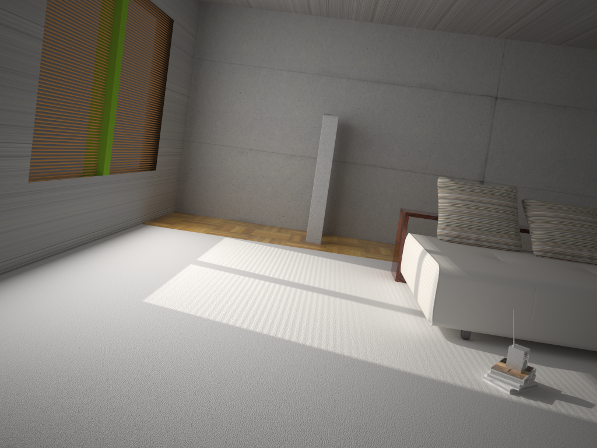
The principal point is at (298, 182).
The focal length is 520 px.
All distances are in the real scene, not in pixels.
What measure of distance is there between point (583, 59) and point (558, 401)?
5889mm

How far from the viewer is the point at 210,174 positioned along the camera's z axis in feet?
25.4

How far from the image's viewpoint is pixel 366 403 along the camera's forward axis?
8.34ft

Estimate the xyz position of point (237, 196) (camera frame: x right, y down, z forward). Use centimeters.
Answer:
(-91, 20, 773)

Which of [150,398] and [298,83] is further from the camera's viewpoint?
[298,83]

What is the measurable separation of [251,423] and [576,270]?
3.27 meters

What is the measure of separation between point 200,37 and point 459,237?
4869 mm

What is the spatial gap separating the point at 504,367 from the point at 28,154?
3576 mm

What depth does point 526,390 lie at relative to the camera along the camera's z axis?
297 centimetres

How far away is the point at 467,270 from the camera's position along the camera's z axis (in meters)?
3.65

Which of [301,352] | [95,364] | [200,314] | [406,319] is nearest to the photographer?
[95,364]

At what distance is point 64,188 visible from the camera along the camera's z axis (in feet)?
14.6

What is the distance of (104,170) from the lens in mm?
5174

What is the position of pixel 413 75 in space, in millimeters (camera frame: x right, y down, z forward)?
(1656, -1549, 7452)

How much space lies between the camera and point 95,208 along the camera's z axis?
5.10 metres

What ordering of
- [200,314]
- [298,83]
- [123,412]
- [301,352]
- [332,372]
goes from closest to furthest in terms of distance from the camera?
[123,412], [332,372], [301,352], [200,314], [298,83]

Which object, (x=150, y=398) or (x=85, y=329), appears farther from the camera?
(x=85, y=329)

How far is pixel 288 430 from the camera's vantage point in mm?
2205

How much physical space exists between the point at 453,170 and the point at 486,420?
17.4 ft

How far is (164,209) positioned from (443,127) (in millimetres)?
4166

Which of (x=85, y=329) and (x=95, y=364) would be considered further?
(x=85, y=329)

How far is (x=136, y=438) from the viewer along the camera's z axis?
78.8 inches

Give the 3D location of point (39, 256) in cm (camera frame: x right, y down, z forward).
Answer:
(-212, 61, 421)
